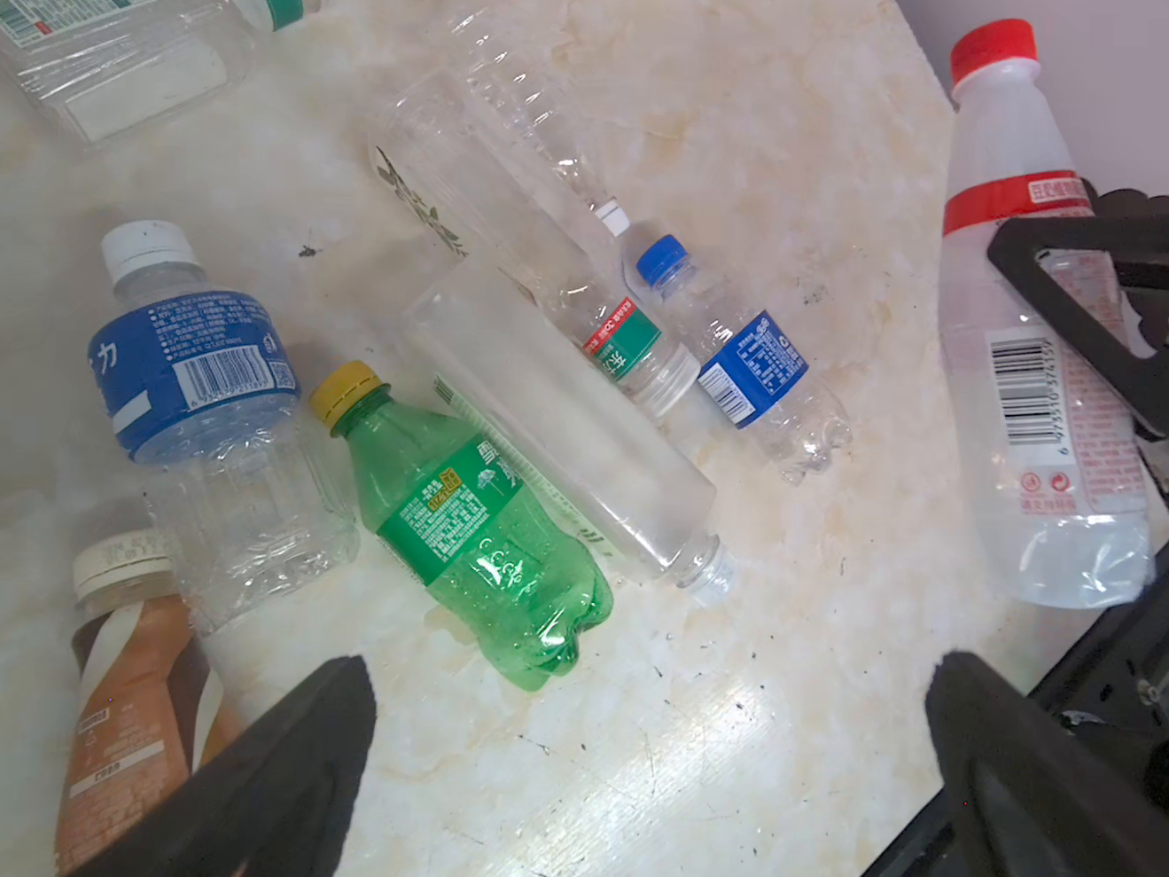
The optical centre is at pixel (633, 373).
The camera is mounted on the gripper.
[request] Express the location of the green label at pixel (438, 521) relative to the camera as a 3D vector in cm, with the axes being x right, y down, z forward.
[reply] [-8.7, 6.6, 24.9]
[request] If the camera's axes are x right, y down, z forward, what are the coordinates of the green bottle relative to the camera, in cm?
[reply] [-5.9, 8.8, 25.5]
